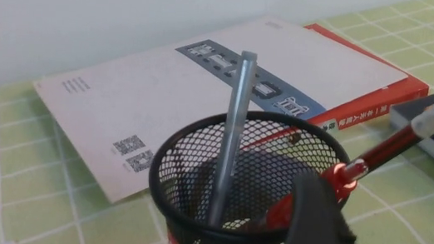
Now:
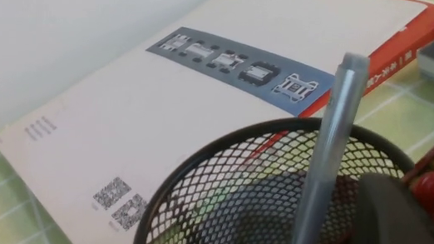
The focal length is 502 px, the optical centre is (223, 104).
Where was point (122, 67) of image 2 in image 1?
[153, 56]
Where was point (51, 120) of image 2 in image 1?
[86, 81]
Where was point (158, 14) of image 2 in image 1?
[191, 24]
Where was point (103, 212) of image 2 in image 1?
[119, 156]
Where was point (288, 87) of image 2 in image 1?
[285, 106]
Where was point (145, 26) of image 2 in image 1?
[178, 30]
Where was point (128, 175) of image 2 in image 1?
[144, 135]
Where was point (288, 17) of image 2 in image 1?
[297, 55]
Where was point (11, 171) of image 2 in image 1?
[41, 113]
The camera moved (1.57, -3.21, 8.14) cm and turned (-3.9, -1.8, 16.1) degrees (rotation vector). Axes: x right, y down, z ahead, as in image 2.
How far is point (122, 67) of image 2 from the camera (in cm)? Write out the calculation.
Match in image 1: (153, 56)
Lens distortion: small
Without the rotation = (153, 56) rotated by (3.9, 1.8, -16.1) degrees = (153, 41)
Disparity in x = 153 − 122 = 31 px
Pixels from centre = 153 − 223 = -70 px
Depth = (focal length × move right − pixels from centre × move ahead) ÷ disparity = (502 × 1.57 − (-70) × 8.14) ÷ 31 = (788.14 − (-569.8)) ÷ 31 = 1357.94 ÷ 31 = 43.8 cm
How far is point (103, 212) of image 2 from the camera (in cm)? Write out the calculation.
Match in image 1: (119, 156)
Lens distortion: small
Without the rotation = (119, 156) rotated by (3.9, 1.8, -16.1) degrees = (149, 146)
Disparity in y = 146 − 212 = -66 px
Pixels from centre = 146 − 104 = 42 px
Depth = (focal length × move down − pixels from centre × move ahead) ÷ disparity = (502 × (-3.21) − 42 × 8.14) ÷ (-66) = (-1611.42 − 341.88) ÷ (-66) = -1953.3 ÷ (-66) = 29.6 cm
